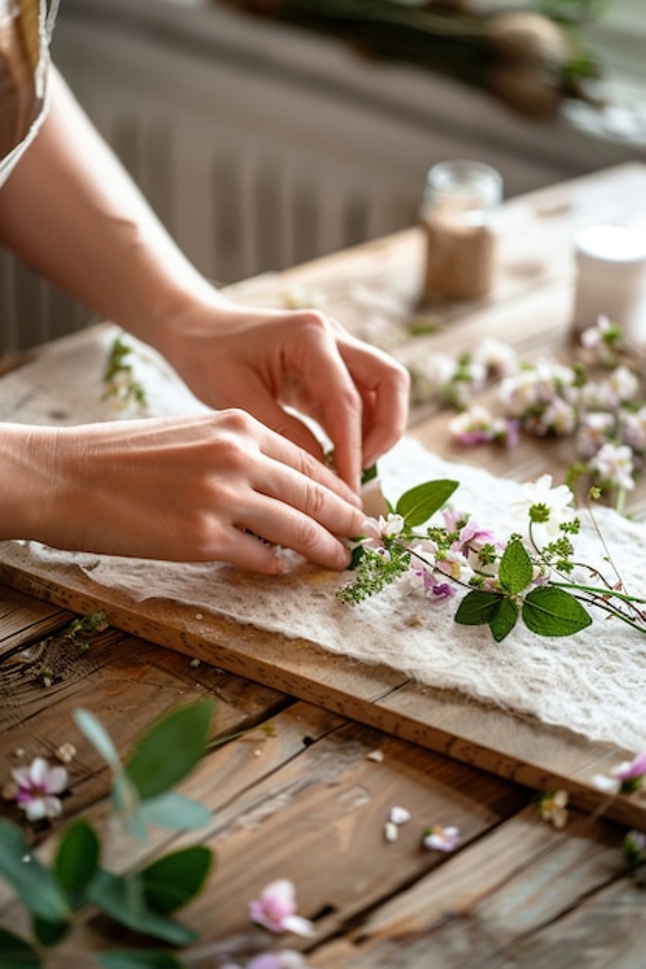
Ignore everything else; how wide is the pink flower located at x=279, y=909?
About 2.7cm

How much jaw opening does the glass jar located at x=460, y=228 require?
About 5.0cm

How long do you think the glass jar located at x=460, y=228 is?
About 9.7cm

